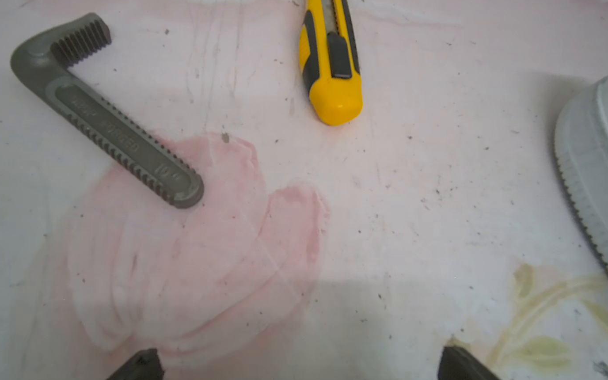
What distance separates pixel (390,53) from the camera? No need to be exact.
Approximately 22 cm
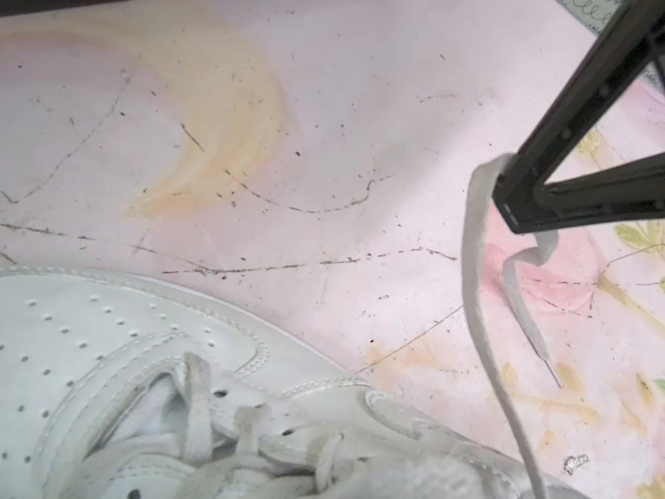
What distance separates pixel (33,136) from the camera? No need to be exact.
Approximately 26 cm
